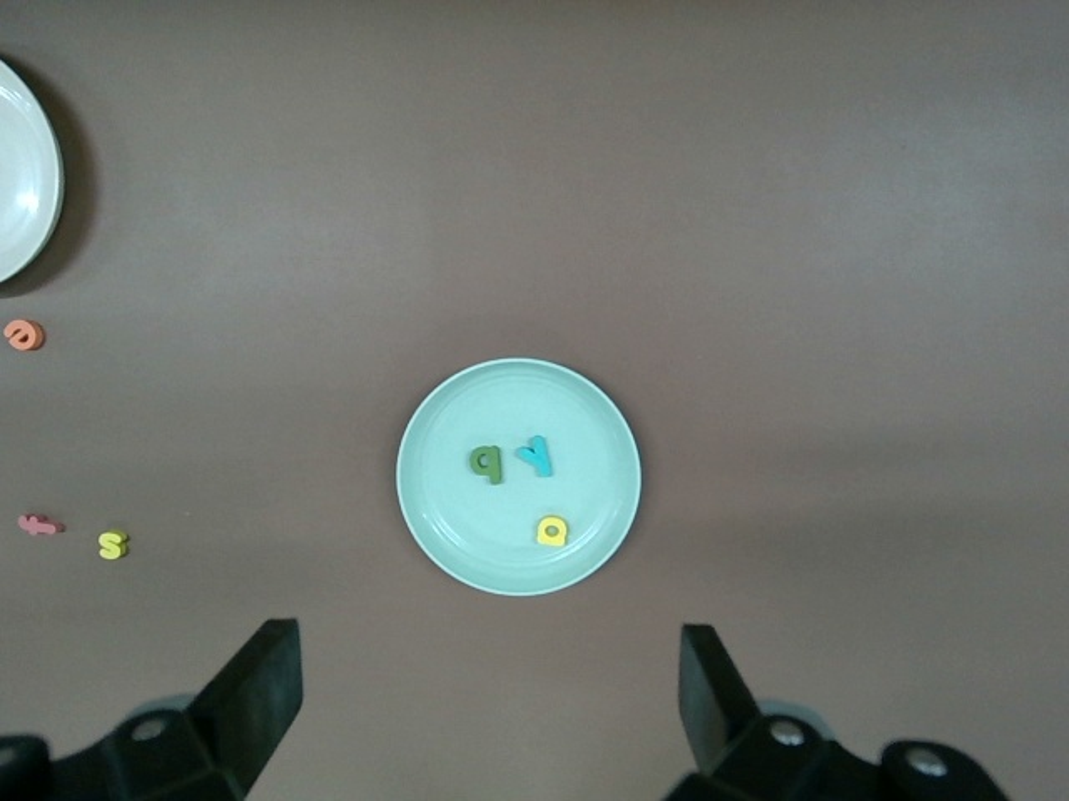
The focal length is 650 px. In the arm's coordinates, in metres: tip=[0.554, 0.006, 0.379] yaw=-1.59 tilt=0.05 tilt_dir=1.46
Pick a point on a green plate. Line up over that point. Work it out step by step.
Green plate: at (443, 536)
Going straight down, the gripper lands at: (541, 424)
Gap right in the image ≈ -0.086 m
Gap up in the image ≈ -0.096 m
Image right, in the arm's axes = (cos(yaw), sin(yaw)) = (cos(-1.59), sin(-1.59)) = (-0.019, -1.000)
Image up, in the arm's axes = (-sin(yaw), cos(yaw)) = (1.000, -0.019)
Move = gap right × image right + gap up × image up = -0.086 × (-0.019, -1.000) + (-0.096) × (1.000, -0.019) = (-0.094, 0.088) m
Target = tip + move = (0.554, 0.006) + (-0.094, 0.088) = (0.460, 0.094) m
Length of the move = √((-0.094)² + 0.088²) = 0.129 m
Lined up before moving (within 0.02 m)? 0.129 ≥ 0.02, so no
